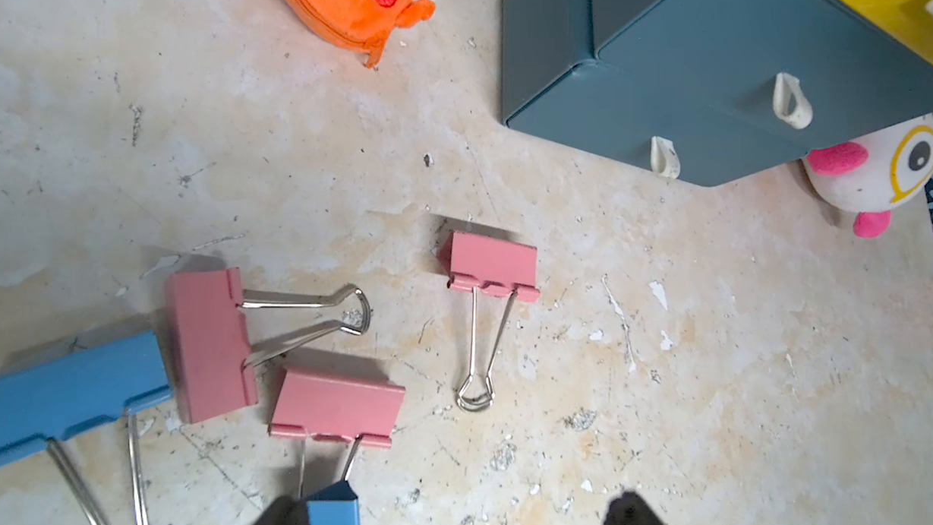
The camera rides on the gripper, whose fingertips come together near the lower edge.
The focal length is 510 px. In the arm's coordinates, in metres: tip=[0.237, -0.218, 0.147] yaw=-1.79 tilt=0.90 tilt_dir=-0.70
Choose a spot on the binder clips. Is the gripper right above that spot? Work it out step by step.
Binder clips: pixel (335, 406)
Where the gripper would land: (300, 453)
Error right in the image ~ 0.009 m
Error up in the image ~ 0.017 m
Image right, in the arm's axes = (cos(yaw), sin(yaw)) = (cos(-1.79), sin(-1.79)) = (-0.217, -0.976)
Image up, in the arm's axes = (-sin(yaw), cos(yaw)) = (0.976, -0.217)
Move = error right * image right + error up * image up = 0.009 * (-0.217, -0.976) + 0.017 * (0.976, -0.217) = (0.015, -0.012) m
Target = tip + move = (0.237, -0.218) + (0.015, -0.012) = (0.252, -0.230) m
Distance to move = sqrt(0.015**2 + (-0.012)**2) = 0.019 m
Lined up (within 0.02 m)? 0.019 < 0.02, so yes
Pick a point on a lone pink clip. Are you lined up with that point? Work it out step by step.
Lone pink clip: pixel (491, 262)
Where the gripper would land: (300, 453)
Error right in the image ~ 0.080 m
Error up in the image ~ 0.080 m
Image right, in the arm's axes = (cos(yaw), sin(yaw)) = (cos(-1.79), sin(-1.79)) = (-0.217, -0.976)
Image up, in the arm's axes = (-sin(yaw), cos(yaw)) = (0.976, -0.217)
Move = error right * image right + error up * image up = 0.080 * (-0.217, -0.976) + 0.080 * (0.976, -0.217) = (0.061, -0.095) m
Target = tip + move = (0.237, -0.218) + (0.061, -0.095) = (0.298, -0.313) m
Distance to move = sqrt(0.061**2 + (-0.095)**2) = 0.113 m
Lined up (within 0.02 m)? 0.113 >= 0.02, so no
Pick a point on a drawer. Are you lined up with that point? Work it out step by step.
Drawer: pixel (669, 7)
Where the gripper would land: (300, 453)
Error right in the image ~ 0.101 m
Error up in the image ~ 0.158 m
Image right, in the arm's axes = (cos(yaw), sin(yaw)) = (cos(-1.79), sin(-1.79)) = (-0.217, -0.976)
Image up, in the arm's axes = (-sin(yaw), cos(yaw)) = (0.976, -0.217)
Move = error right * image right + error up * image up = 0.101 * (-0.217, -0.976) + 0.158 * (0.976, -0.217) = (0.132, -0.133) m
Target = tip + move = (0.237, -0.218) + (0.132, -0.133) = (0.369, -0.351) m
Distance to move = sqrt(0.132**2 + (-0.133)**2) = 0.187 m
Lined up (within 0.02 m)? 0.187 >= 0.02, so no
